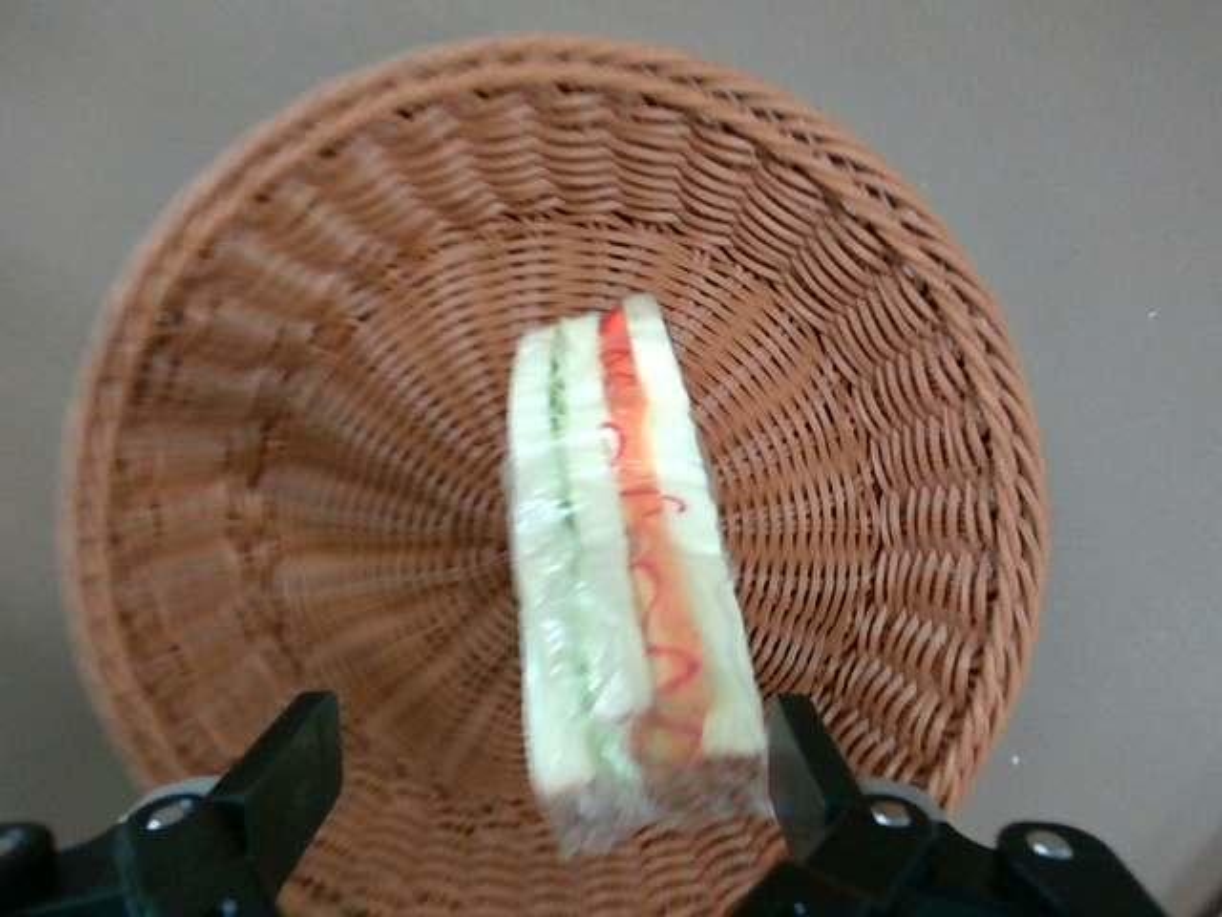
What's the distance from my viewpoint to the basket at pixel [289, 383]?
Around 252 millimeters.
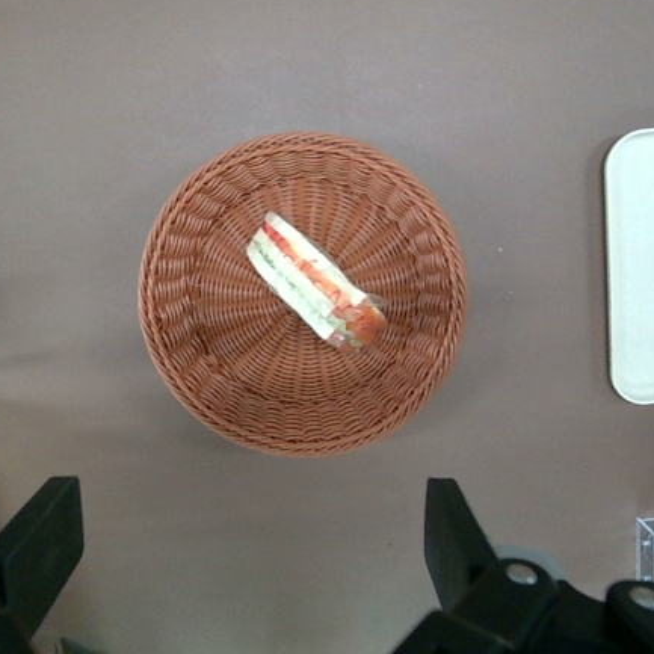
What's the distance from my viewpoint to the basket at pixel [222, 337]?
Around 574 millimeters.
